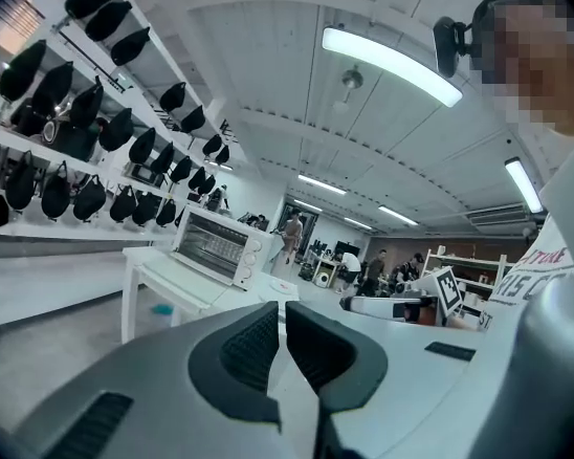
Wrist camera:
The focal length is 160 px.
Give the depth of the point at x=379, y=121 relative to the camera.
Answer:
165.0 centimeters.
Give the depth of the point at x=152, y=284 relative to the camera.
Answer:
43.7 centimeters.
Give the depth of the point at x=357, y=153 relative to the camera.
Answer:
231.7 centimeters.
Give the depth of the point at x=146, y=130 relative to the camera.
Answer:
71.7 centimeters.
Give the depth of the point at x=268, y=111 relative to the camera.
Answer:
225.0 centimeters.
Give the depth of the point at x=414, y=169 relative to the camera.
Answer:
220.8 centimeters.
